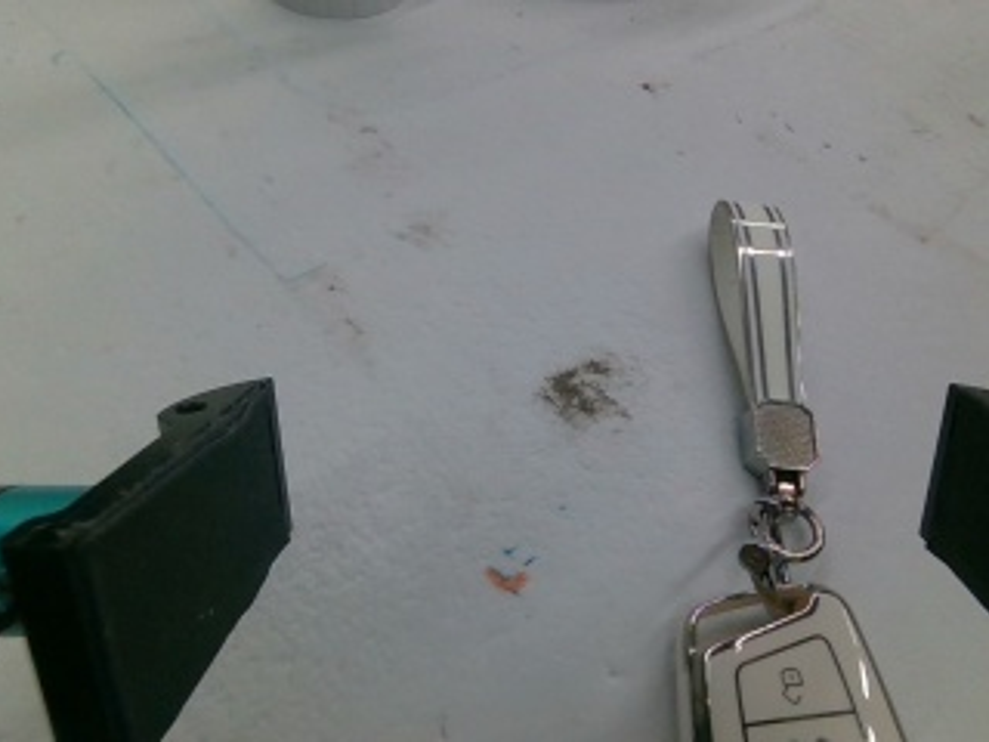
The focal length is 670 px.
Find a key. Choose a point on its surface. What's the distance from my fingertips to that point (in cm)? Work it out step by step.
Where the fingertips would meet: pixel (595, 415), depth: about 11.4 cm
Key: pixel (780, 684), depth: about 12.4 cm
Ahead = object depth - fingertip depth = 12.4 - 11.4 = 1.0 cm
Right of the fingertips: about 3.5 cm
Down from the fingertips: about 5.1 cm
Distance = sqrt(ahead^2 + right^2 + down^2) = sqrt(1.0^2 + 3.5^2 + 5.1^2) = 6.3 cm
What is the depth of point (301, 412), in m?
0.164
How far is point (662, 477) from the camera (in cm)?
16.5
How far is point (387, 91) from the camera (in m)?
0.250
